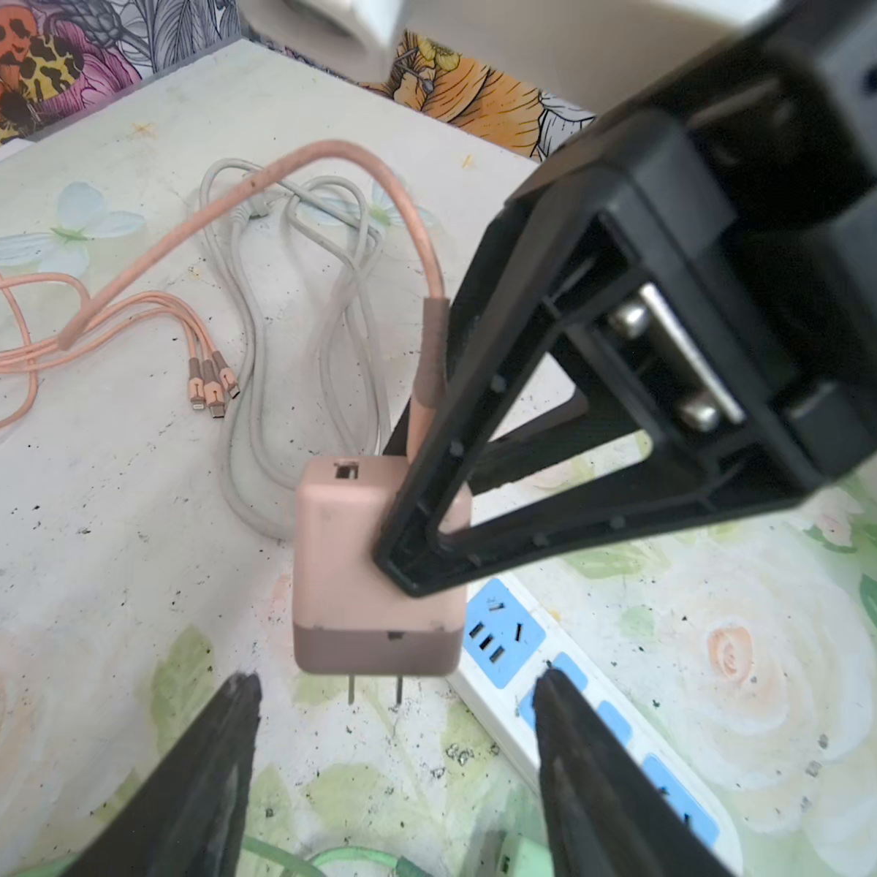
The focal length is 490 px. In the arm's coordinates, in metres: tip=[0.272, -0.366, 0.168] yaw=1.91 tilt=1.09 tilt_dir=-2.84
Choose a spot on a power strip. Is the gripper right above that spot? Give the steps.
Power strip: pixel (505, 644)
Where the gripper would land: (367, 759)
Gap right in the image: about 0.060 m
Gap up in the image: about 0.039 m
Image right, in the arm's axes = (cos(yaw), sin(yaw)) = (cos(1.91), sin(1.91)) = (-0.333, 0.943)
Image up, in the arm's axes = (-sin(yaw), cos(yaw)) = (-0.943, -0.333)
Move = gap right * image right + gap up * image up = 0.060 * (-0.333, 0.943) + 0.039 * (-0.943, -0.333) = (-0.057, 0.044) m
New position = tip + move = (0.272, -0.366) + (-0.057, 0.044) = (0.215, -0.322) m
Length of the move = sqrt((-0.057)^2 + 0.044^2) = 0.072 m
Lined up (within 0.02 m)? 0.072 >= 0.02, so no
